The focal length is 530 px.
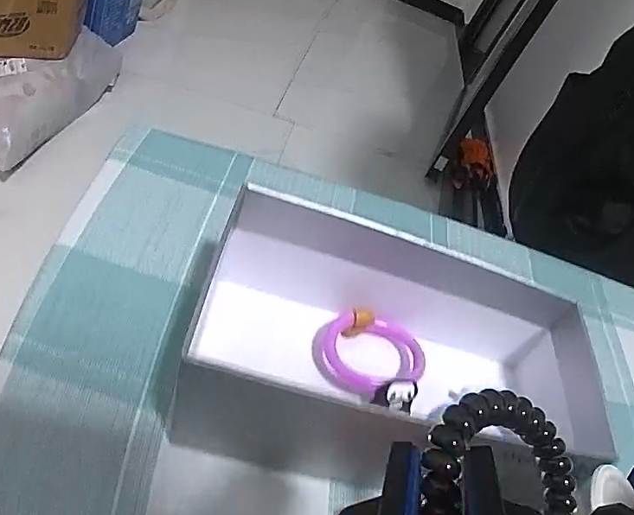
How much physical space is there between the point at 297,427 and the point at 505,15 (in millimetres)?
1957

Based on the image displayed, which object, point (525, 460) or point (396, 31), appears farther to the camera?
point (396, 31)

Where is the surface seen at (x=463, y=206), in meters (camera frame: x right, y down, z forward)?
(0.310, -0.112, 1.115)

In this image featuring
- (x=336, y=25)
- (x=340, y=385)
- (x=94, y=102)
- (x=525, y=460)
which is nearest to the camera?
(x=525, y=460)

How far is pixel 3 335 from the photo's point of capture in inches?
25.52

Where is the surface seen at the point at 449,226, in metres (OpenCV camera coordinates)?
(0.094, -0.023, 0.376)

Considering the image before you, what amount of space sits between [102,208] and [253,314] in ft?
0.348

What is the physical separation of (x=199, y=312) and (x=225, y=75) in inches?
47.64

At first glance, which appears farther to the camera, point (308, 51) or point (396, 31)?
point (396, 31)

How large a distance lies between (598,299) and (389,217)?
7.08 inches

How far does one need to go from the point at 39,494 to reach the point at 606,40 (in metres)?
1.138

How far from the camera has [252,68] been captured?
4.403ft

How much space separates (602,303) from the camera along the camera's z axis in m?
0.373

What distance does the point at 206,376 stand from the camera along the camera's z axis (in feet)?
0.554

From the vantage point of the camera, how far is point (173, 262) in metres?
0.271

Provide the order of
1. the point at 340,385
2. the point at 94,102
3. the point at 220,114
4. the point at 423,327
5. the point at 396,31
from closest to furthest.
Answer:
the point at 340,385 → the point at 423,327 → the point at 94,102 → the point at 220,114 → the point at 396,31

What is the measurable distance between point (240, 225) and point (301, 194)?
0.104 meters

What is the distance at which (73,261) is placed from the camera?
249mm

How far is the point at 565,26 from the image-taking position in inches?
44.06

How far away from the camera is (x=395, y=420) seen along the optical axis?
174 mm

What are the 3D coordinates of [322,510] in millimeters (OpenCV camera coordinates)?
(-1, 103, 202)

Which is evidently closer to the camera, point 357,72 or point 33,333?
point 33,333

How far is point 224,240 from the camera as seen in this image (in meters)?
0.209
